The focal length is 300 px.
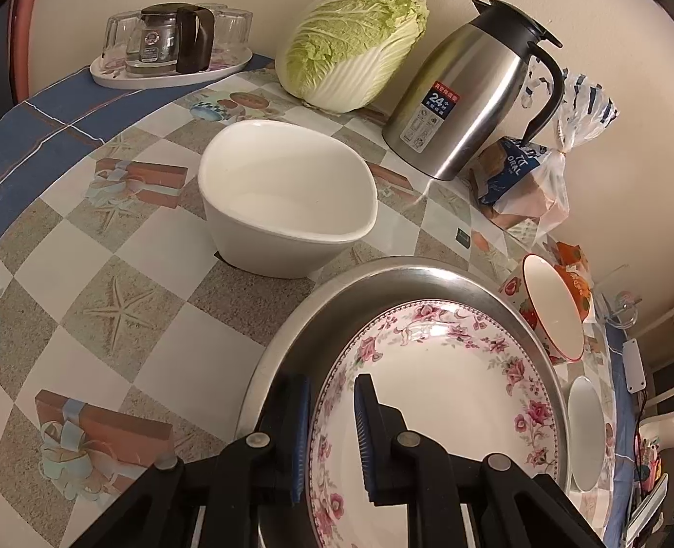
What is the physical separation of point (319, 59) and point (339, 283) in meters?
0.290

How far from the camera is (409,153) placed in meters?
0.365

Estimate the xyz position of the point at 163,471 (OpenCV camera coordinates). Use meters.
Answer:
(-0.045, 0.049, 0.055)

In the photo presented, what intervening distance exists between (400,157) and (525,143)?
0.172 m

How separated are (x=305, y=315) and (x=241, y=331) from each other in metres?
0.066

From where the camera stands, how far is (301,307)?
5.01 inches

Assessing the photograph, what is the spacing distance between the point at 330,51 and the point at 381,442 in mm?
360

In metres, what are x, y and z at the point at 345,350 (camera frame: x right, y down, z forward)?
(0.004, 0.033, 0.126)

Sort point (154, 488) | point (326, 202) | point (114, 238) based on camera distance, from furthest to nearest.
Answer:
point (326, 202)
point (114, 238)
point (154, 488)

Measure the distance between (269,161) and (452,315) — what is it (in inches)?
6.69

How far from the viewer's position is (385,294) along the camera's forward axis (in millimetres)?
151

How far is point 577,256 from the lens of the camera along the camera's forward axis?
41.1cm

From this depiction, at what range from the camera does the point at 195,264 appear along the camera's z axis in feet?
0.595

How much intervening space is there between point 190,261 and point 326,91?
269 mm

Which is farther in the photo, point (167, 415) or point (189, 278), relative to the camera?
point (189, 278)

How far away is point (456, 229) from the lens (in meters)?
0.322

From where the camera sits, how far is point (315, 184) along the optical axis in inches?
9.02

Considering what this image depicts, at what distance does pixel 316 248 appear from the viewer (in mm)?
157

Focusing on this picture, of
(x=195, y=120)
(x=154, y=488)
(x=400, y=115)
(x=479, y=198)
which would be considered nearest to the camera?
(x=154, y=488)

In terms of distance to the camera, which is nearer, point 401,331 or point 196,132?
point 401,331

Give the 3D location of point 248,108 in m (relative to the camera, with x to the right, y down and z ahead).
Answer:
(-0.103, -0.201, 0.307)

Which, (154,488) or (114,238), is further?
(114,238)

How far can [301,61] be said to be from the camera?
0.279m
